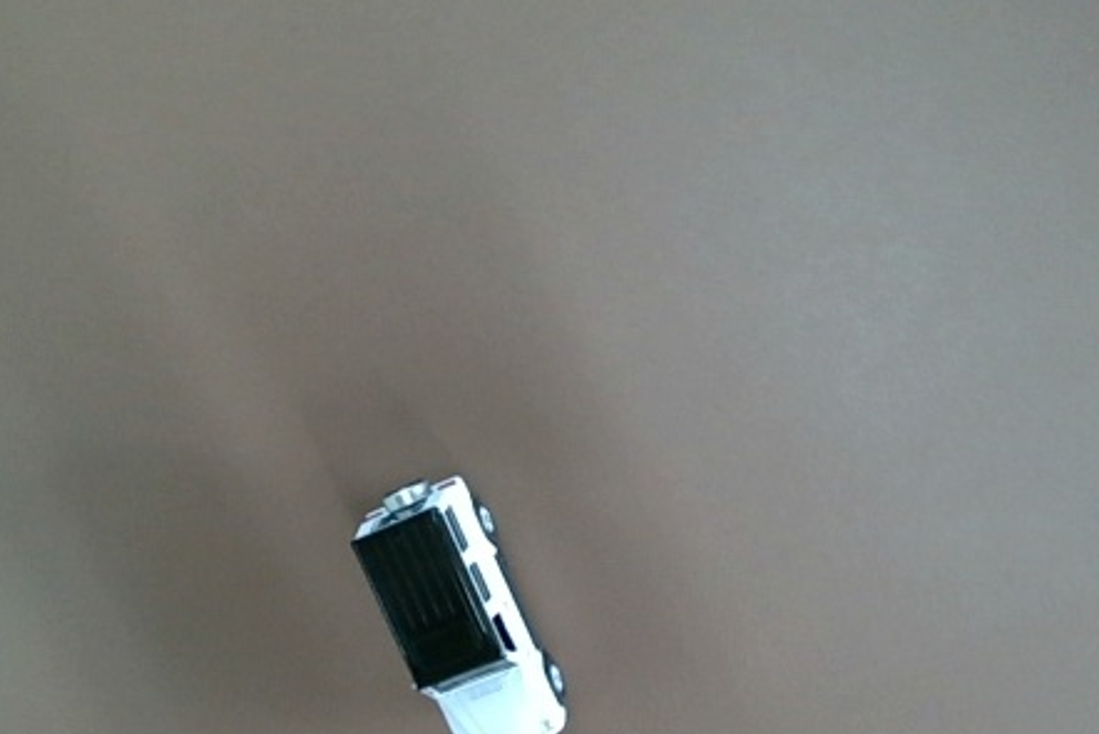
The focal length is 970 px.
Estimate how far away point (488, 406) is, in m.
0.43
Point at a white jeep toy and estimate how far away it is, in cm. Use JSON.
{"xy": [428, 556], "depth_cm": 40.1}
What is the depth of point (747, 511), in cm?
41.8
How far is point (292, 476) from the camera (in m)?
0.46
